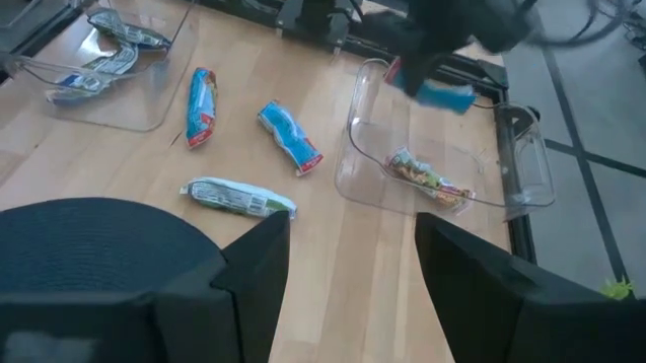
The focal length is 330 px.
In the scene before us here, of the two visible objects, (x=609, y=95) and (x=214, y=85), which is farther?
(x=609, y=95)

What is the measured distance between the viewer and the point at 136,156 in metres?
0.40

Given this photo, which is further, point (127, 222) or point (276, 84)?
point (276, 84)

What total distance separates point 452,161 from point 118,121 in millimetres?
482

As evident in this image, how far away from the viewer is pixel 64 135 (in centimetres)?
39.7

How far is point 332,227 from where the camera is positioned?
413 mm

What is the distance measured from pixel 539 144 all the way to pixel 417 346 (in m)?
0.29

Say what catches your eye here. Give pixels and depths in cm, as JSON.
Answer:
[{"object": "red-and-green bar", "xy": [429, 176], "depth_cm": 46.9}]

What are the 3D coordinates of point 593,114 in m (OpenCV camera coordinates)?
(1.837, -0.457, 2.227)

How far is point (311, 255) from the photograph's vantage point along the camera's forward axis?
388mm

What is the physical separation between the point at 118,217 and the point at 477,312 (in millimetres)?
385

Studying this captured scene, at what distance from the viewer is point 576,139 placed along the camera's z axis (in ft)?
6.67

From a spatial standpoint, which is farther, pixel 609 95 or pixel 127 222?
pixel 609 95

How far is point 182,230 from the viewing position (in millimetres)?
365

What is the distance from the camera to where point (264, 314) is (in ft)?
0.27

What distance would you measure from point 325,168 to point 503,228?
27.2 centimetres

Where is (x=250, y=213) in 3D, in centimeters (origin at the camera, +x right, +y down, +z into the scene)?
(-8.4, 3.7, 38.6)

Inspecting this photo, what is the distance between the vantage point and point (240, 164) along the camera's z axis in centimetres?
43.0
